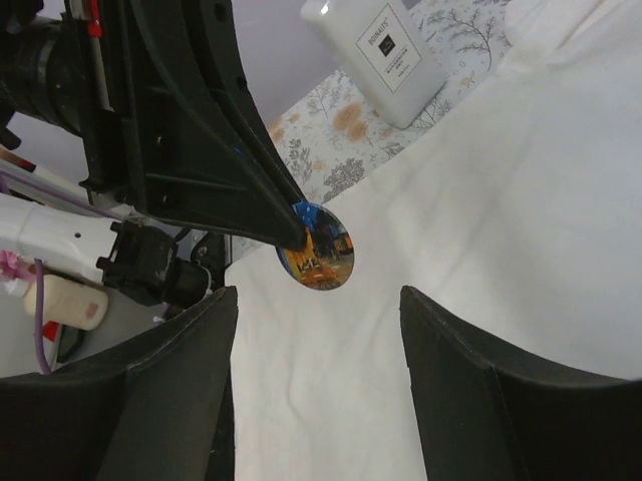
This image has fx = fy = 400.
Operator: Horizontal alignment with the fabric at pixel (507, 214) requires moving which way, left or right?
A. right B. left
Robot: A. right
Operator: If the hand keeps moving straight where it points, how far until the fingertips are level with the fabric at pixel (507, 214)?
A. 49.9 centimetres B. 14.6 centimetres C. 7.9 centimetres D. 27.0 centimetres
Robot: B. 14.6 centimetres
